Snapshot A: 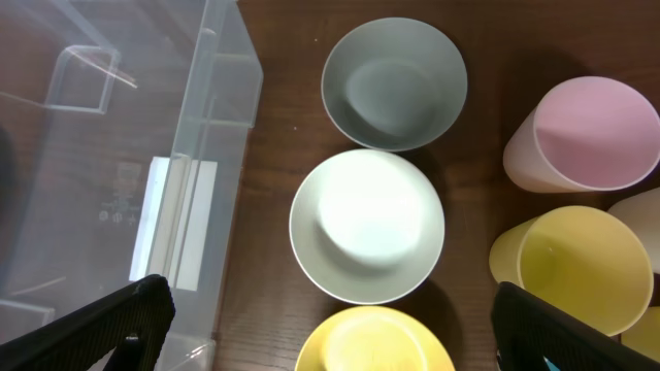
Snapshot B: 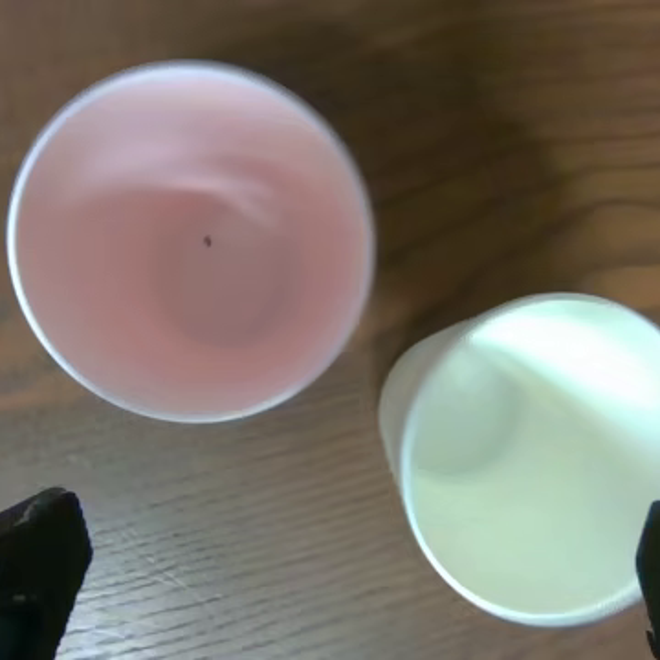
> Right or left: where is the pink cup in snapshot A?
right
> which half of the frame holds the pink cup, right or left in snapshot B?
left
